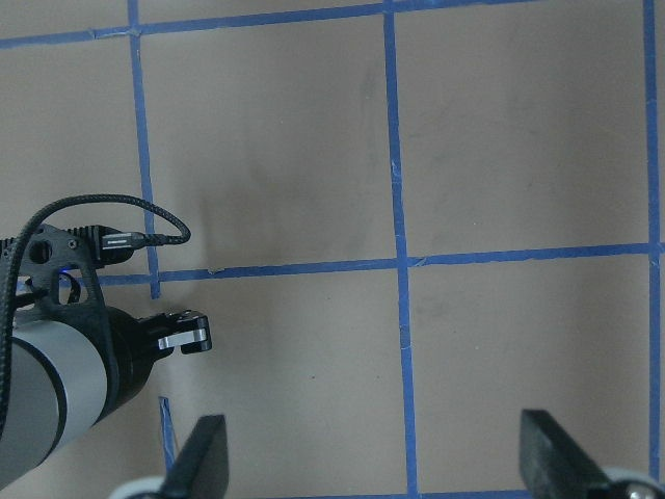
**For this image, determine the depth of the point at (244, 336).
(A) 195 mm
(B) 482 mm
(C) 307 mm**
B

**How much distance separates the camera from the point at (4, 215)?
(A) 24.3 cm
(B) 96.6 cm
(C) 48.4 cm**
C

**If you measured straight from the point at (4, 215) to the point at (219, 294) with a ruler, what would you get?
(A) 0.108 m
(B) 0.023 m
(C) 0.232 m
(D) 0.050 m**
C

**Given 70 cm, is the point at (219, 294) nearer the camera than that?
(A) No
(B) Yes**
B

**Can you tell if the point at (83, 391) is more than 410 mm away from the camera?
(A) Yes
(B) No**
B

